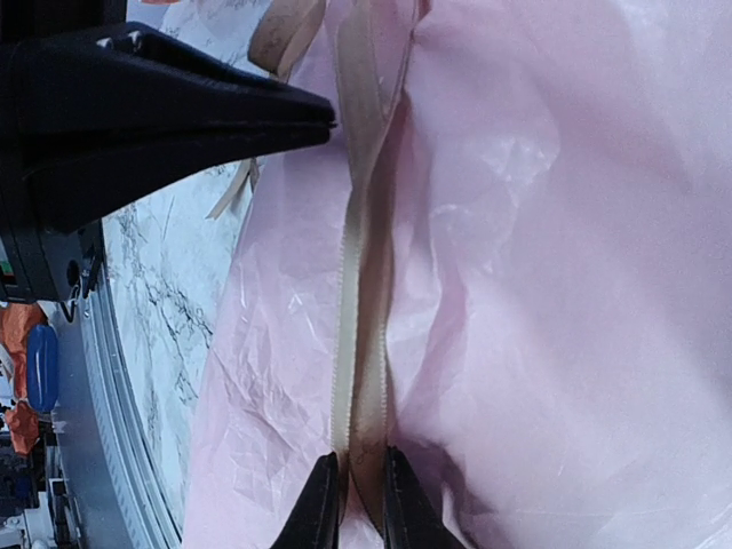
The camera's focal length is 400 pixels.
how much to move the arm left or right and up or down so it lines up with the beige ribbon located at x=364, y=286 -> Right 0.001 m, up 0.044 m
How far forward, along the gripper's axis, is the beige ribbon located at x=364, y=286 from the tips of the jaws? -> 0.020 m
